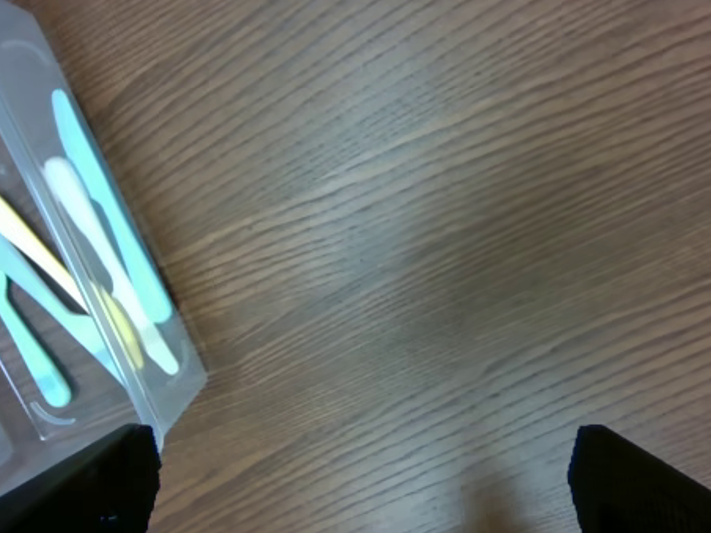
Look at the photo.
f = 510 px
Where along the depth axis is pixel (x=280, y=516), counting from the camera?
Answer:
About 39.9 cm.
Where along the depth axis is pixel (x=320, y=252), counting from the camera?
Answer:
About 35.7 cm.
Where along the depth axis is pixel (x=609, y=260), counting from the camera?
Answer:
About 33.2 cm.
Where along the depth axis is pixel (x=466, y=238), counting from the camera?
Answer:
About 34.2 cm.
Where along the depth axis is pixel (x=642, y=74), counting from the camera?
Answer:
About 31.0 cm.
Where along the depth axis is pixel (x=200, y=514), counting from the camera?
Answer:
About 40.9 cm.
